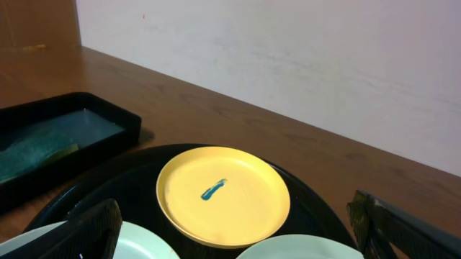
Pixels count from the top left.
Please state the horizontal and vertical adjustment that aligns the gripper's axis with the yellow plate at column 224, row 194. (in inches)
0.3 left / 6.2 down
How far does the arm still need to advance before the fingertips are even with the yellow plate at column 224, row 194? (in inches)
7.8
